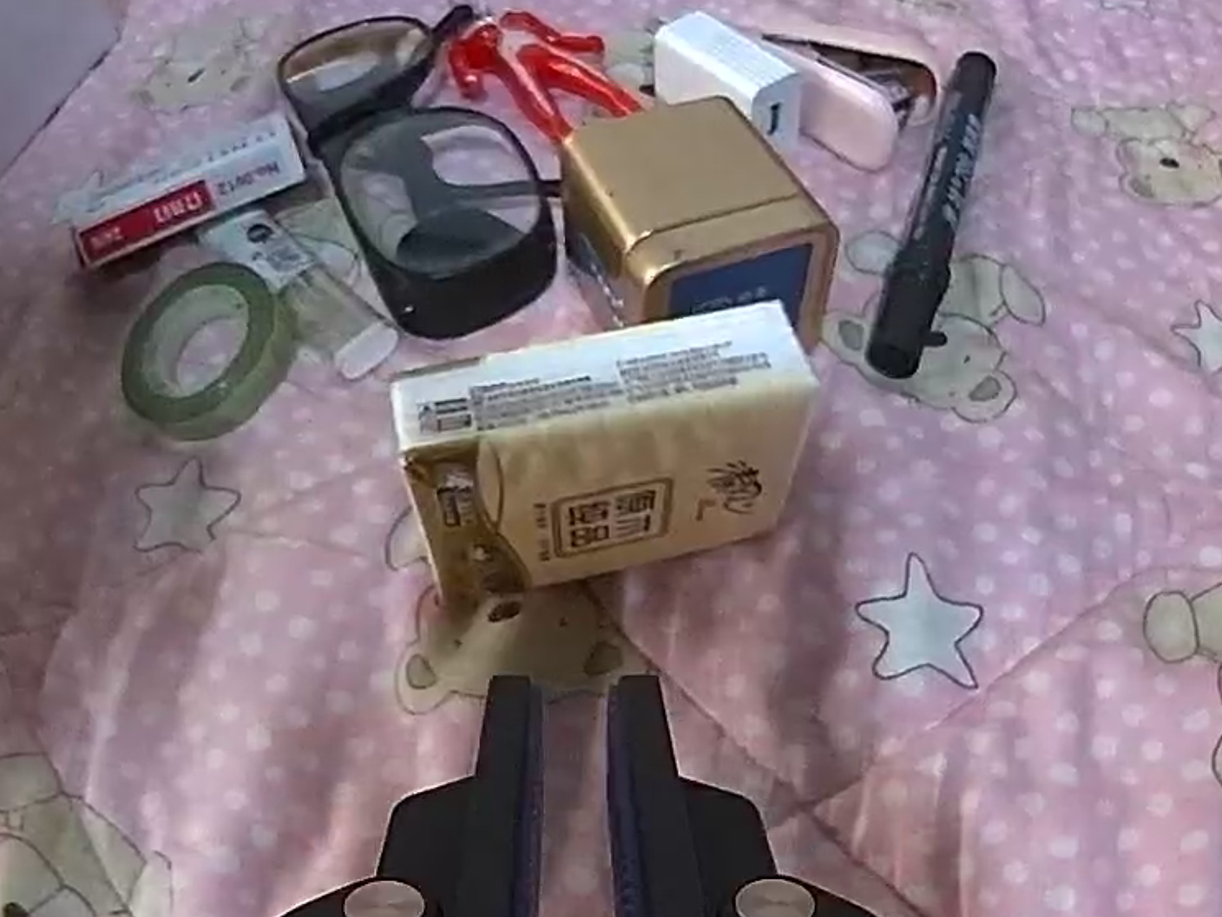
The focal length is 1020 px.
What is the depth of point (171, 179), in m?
0.268
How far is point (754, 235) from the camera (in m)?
0.209
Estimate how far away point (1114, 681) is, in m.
0.189
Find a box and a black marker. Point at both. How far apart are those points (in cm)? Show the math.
Box: at (593, 456), depth ~ 17.8 cm
Black marker: at (922, 262), depth ~ 24.9 cm
Offset in the image plane ~ 10.1 cm
Depth offset = 24.9 - 17.8 = 7.1 cm
Total distance = sqrt(offset in the image plane**2 + depth offset**2) = sqrt(10.1**2 + 7.1**2) = 12.3 cm
